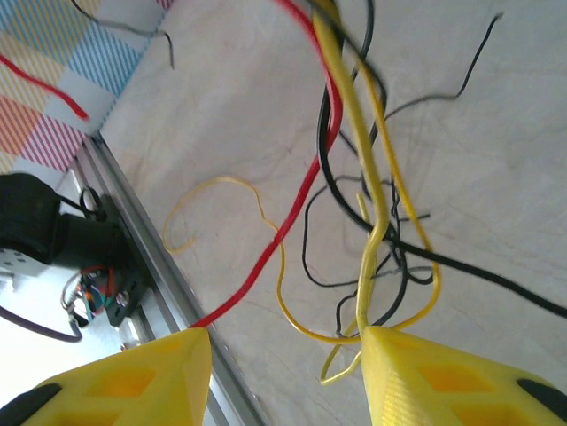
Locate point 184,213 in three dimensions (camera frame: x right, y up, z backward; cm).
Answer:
(-9.6, 0.1, -35.3)

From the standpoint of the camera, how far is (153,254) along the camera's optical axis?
1.203 ft

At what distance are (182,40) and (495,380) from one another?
1.746 feet

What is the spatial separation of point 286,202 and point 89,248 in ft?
0.767

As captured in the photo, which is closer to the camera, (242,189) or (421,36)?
(421,36)

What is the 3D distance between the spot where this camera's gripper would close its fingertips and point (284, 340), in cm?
14.9

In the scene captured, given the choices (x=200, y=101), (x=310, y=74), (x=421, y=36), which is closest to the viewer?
(x=421, y=36)

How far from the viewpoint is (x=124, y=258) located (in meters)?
0.385

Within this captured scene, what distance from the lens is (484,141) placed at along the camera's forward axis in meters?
0.190

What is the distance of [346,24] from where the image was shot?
28.6cm

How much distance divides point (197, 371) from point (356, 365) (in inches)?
5.50

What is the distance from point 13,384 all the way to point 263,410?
482 millimetres

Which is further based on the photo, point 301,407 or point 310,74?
point 310,74

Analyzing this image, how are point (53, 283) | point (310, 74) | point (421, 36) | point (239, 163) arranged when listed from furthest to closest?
point (53, 283) → point (239, 163) → point (310, 74) → point (421, 36)

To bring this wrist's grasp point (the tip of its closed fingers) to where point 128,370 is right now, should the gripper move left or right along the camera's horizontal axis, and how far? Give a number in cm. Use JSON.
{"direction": "left", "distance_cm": 3.3}

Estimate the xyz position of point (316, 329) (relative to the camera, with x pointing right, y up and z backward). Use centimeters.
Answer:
(2.4, -7.3, -22.0)

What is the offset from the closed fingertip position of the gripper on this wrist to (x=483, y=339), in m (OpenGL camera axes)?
(0.095, -0.024, -0.071)

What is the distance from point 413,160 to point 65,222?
1.094 feet

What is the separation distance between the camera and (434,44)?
228 millimetres

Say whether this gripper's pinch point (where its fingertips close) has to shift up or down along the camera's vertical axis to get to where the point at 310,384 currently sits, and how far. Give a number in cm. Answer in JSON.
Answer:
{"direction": "down", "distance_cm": 6.9}

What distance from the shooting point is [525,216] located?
0.550 feet

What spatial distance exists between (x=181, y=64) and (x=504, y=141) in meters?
0.412

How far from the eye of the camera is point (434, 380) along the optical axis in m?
0.070

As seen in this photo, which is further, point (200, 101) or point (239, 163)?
point (200, 101)

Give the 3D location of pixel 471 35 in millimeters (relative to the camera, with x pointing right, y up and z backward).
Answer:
(119, 111, -213)

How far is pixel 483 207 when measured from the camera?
7.12 inches

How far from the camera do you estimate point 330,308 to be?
0.219 m
